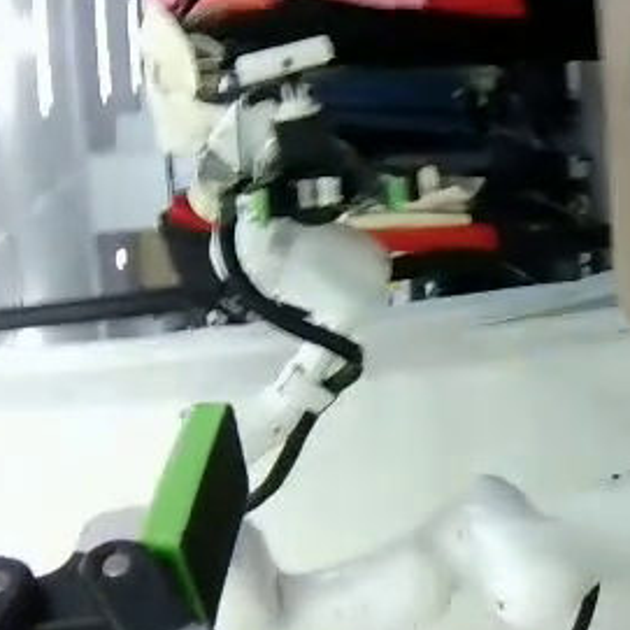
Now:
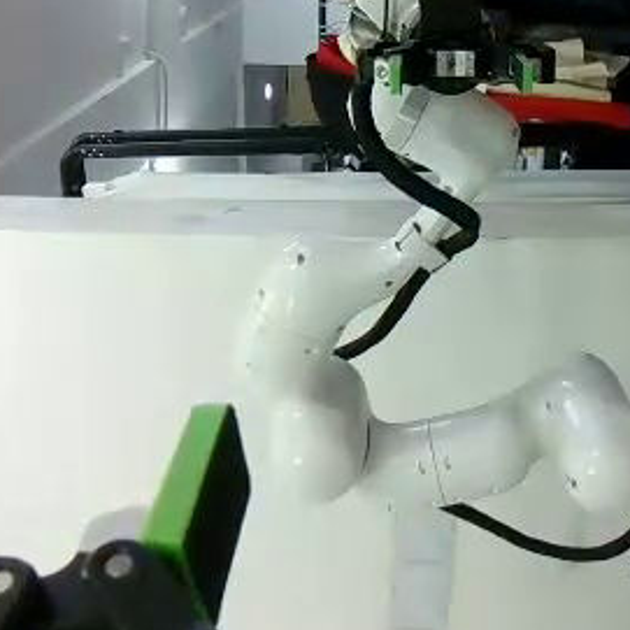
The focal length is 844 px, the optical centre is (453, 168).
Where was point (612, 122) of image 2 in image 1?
[474, 244]
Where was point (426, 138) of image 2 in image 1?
[296, 274]
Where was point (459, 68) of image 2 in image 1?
[323, 196]
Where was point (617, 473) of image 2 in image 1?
[542, 587]
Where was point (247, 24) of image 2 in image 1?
[94, 189]
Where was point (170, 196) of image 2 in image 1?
[38, 368]
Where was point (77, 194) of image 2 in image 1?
out of view
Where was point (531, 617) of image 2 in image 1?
out of view
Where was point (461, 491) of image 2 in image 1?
out of view
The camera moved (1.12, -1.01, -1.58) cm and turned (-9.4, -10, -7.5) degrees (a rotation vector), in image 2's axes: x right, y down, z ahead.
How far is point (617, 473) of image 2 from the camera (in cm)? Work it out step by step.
Match in image 1: (542, 587)
Lens distortion: too large to triangulate
Estimated depth ≈ 86.0 cm
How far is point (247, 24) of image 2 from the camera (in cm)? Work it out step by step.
Match in image 1: (94, 189)
Lens distortion: too large to triangulate
Estimated depth ≈ 589.8 cm
